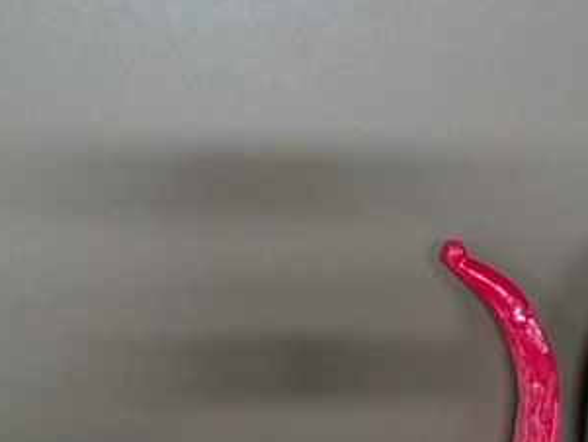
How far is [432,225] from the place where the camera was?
1.138ft

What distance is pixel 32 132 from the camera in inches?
12.95

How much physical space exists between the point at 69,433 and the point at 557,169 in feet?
0.85

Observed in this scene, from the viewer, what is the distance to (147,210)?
339 millimetres

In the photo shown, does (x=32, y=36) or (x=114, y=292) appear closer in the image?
(x=32, y=36)

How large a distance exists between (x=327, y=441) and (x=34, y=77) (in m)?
0.21

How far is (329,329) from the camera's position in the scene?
1.164ft

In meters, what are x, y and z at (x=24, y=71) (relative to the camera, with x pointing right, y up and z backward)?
(-0.113, 0.063, -0.324)

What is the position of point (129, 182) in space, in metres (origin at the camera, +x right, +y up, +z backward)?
(-0.072, 0.016, -0.336)

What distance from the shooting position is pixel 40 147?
0.33 metres

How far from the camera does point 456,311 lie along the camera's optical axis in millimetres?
356

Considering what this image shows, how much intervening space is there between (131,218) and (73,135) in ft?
0.14

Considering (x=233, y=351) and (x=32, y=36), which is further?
(x=233, y=351)

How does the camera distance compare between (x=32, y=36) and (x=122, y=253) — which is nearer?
(x=32, y=36)

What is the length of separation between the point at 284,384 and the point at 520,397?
11.3cm

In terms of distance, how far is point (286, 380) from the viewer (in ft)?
1.18

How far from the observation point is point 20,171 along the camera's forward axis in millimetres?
332

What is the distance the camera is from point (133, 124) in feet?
1.08

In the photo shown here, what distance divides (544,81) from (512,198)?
5.4 centimetres

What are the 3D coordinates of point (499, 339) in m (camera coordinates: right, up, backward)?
(0.099, -0.057, -0.361)

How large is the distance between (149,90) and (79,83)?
0.03 meters
